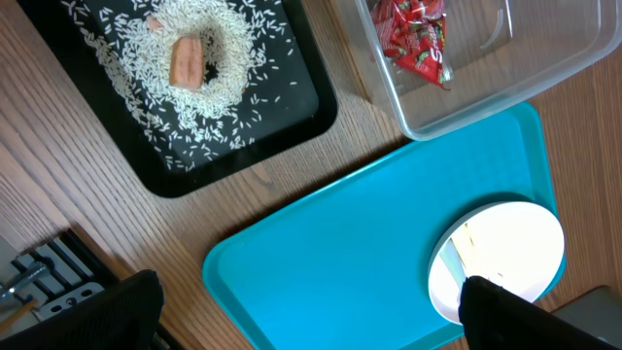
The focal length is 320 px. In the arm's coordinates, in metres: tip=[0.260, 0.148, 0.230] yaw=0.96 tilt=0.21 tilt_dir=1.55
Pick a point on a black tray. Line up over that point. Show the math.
Black tray: at (288, 130)
Where the gripper would land: (271, 131)
Offset right in the picture ≈ 0.017 m
Offset up in the picture ≈ 0.000 m
Picture right, in the arm's axes = (cos(yaw), sin(yaw)) = (cos(0.96), sin(0.96)) = (0.574, 0.819)
Picture up, in the arm's axes = (-sin(yaw), cos(yaw)) = (-0.819, 0.574)
Move = offset right × picture right + offset up × picture up = 0.017 × (0.574, 0.819) + 0.000 × (-0.819, 0.574) = (0.010, 0.014) m
Target = tip + move = (0.260, 0.148) + (0.010, 0.014) = (0.270, 0.162) m
Length of the move = √(0.010² + 0.014²) = 0.017 m
Already lined up (within 0.02 m)? 0.017 < 0.02, so yes
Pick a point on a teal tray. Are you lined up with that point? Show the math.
Teal tray: at (316, 277)
Where the gripper would land: (271, 131)
Offset right in the picture ≈ 0.048 m
Offset up in the picture ≈ -0.182 m
Picture right, in the arm's axes = (cos(yaw), sin(yaw)) = (cos(0.96), sin(0.96)) = (0.574, 0.819)
Picture up, in the arm's axes = (-sin(yaw), cos(yaw)) = (-0.819, 0.574)
Move = offset right × picture right + offset up × picture up = 0.048 × (0.574, 0.819) + (-0.182) × (-0.819, 0.574) = (0.177, -0.065) m
Target = tip + move = (0.260, 0.148) + (0.177, -0.065) = (0.437, 0.083) m
Length of the move = √(0.177² + (-0.065)²) = 0.189 m
Lined up (within 0.02 m)? 0.189 ≥ 0.02, so no
